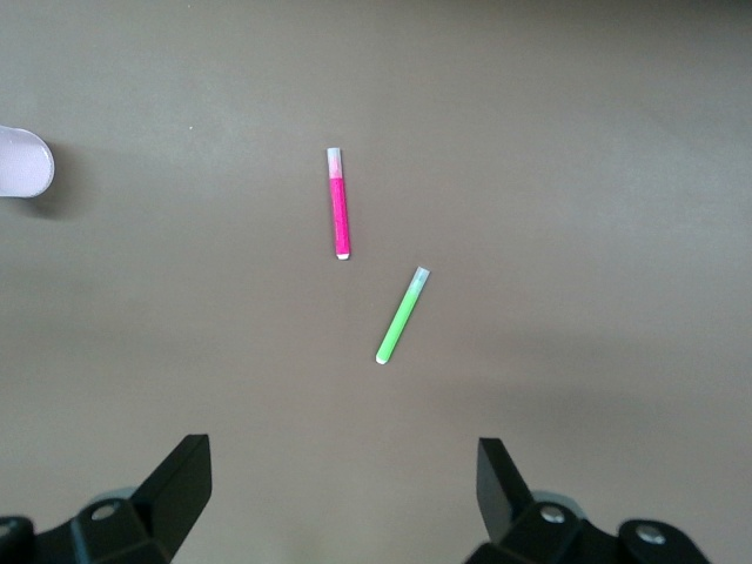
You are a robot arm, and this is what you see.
Does the hand have to go higher or lower in its camera image to point at the pink pen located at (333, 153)?
a. up
b. down
Answer: a.
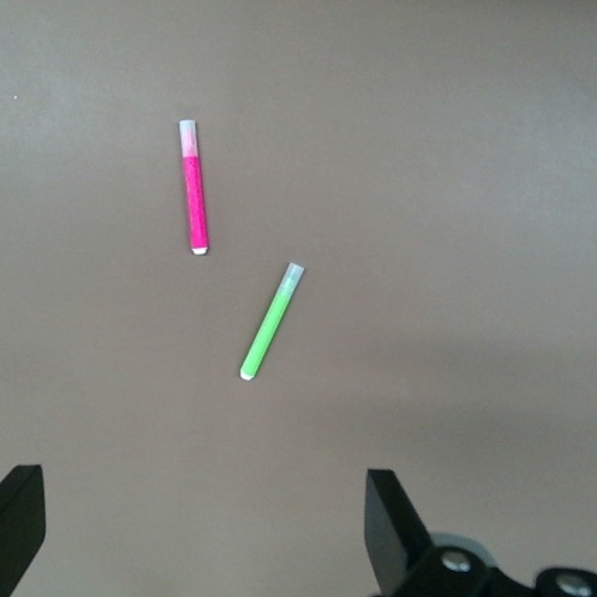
Does the hand have to go higher or lower in its camera image to point at the pink pen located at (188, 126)?
a. up
b. down
Answer: a.
